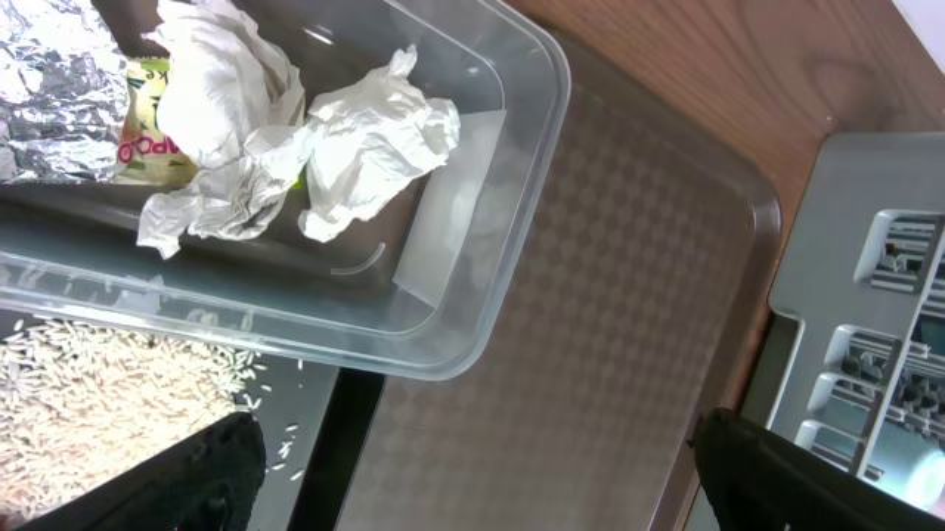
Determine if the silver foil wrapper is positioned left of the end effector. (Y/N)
Y
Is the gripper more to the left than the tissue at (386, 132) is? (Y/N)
N
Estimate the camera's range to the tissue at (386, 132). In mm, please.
~185 millimeters
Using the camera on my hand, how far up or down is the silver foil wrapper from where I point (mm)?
up by 54 millimeters
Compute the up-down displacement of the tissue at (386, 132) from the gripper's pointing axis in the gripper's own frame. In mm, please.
up by 37 millimeters
